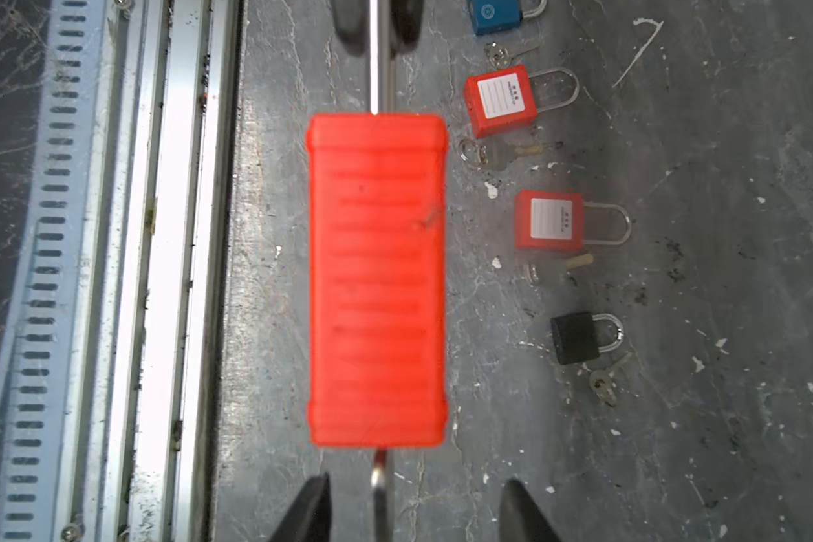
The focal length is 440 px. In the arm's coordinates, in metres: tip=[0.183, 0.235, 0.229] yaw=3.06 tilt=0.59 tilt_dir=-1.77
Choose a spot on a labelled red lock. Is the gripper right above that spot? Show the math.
Labelled red lock: pixel (500, 99)
Where the gripper would land: (384, 360)
Gap right in the picture ~ 0.083 m
Gap up in the picture ~ 0.176 m
Picture right, in the arm's axes = (cos(yaw), sin(yaw)) = (cos(3.06), sin(3.06)) = (-0.997, 0.082)
Picture up, in the arm's axes = (-sin(yaw), cos(yaw)) = (-0.082, -0.997)
Move = gap right * picture right + gap up * picture up = 0.083 * (-0.997, 0.082) + 0.176 * (-0.082, -0.997) = (-0.097, -0.169) m
Target = tip + move = (0.183, 0.235) + (-0.097, -0.169) = (0.086, 0.066) m
Length of the move = sqrt((-0.097)**2 + (-0.169)**2) = 0.195 m
Lined up (within 0.02 m)? 0.195 >= 0.02, so no
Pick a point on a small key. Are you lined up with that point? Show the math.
Small key: pixel (487, 154)
Where the gripper would land: (384, 360)
Gap right in the picture ~ 0.077 m
Gap up in the picture ~ 0.145 m
Picture right, in the arm's axes = (cos(yaw), sin(yaw)) = (cos(3.06), sin(3.06)) = (-0.997, 0.082)
Picture up, in the arm's axes = (-sin(yaw), cos(yaw)) = (-0.082, -0.997)
Move = gap right * picture right + gap up * picture up = 0.077 * (-0.997, 0.082) + 0.145 * (-0.082, -0.997) = (-0.089, -0.138) m
Target = tip + move = (0.183, 0.235) + (-0.089, -0.138) = (0.094, 0.097) m
Length of the move = sqrt((-0.089)**2 + (-0.138)**2) = 0.164 m
Lined up (within 0.02 m)? 0.164 >= 0.02, so no
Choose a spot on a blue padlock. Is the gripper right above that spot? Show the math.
Blue padlock: pixel (495, 13)
Where the gripper would land: (384, 360)
Gap right in the picture ~ 0.083 m
Gap up in the picture ~ 0.244 m
Picture right, in the arm's axes = (cos(yaw), sin(yaw)) = (cos(3.06), sin(3.06)) = (-0.997, 0.082)
Picture up, in the arm's axes = (-sin(yaw), cos(yaw)) = (-0.082, -0.997)
Move = gap right * picture right + gap up * picture up = 0.083 * (-0.997, 0.082) + 0.244 * (-0.082, -0.997) = (-0.103, -0.236) m
Target = tip + move = (0.183, 0.235) + (-0.103, -0.236) = (0.080, -0.001) m
Length of the move = sqrt((-0.103)**2 + (-0.236)**2) = 0.257 m
Lined up (within 0.02 m)? 0.257 >= 0.02, so no
